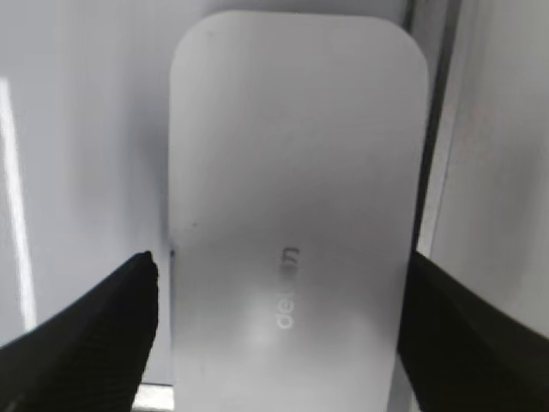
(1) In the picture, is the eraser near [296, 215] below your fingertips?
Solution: no
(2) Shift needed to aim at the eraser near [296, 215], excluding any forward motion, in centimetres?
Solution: right: 0.6 centimetres, up: 2.2 centimetres
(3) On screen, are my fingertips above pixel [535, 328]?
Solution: yes
